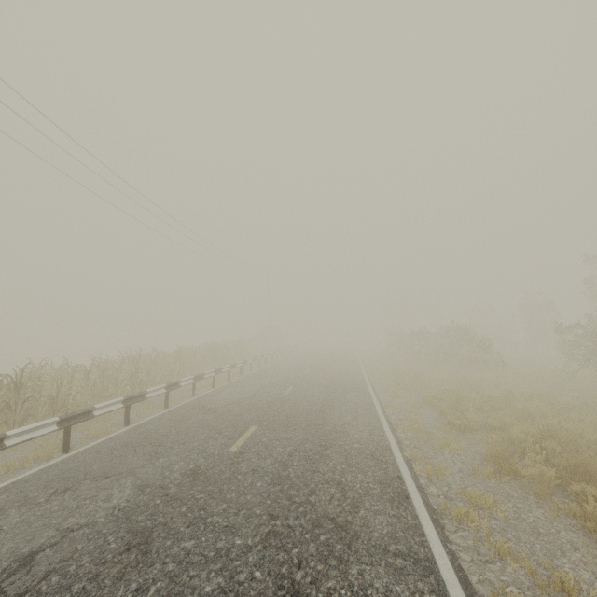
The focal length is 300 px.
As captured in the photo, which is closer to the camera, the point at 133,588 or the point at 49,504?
the point at 133,588

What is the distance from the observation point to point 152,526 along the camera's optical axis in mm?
4043

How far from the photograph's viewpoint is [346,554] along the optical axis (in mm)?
3639

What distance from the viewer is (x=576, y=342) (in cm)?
1595

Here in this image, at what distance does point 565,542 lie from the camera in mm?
4184

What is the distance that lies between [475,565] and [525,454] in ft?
14.6

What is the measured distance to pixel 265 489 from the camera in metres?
5.02

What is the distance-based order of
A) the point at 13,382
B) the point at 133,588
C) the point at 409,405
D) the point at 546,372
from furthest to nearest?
the point at 546,372 → the point at 409,405 → the point at 13,382 → the point at 133,588

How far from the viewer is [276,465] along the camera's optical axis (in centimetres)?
588

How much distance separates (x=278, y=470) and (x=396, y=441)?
347 cm

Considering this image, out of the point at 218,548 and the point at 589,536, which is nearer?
the point at 218,548

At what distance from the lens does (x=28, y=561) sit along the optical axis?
3.46 meters

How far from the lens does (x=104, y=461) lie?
6.18 meters

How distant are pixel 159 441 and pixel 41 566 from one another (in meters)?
3.88

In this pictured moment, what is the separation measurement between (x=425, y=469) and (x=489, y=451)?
1859mm

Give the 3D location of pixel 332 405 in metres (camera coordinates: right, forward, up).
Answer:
(1.22, 10.73, -3.84)

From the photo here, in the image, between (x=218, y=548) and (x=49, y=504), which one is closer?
(x=218, y=548)

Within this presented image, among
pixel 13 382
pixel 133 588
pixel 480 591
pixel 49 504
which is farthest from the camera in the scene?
pixel 13 382

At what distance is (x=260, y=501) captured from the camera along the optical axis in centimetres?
467

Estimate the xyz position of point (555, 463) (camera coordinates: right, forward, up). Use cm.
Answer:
(541, 629, -347)
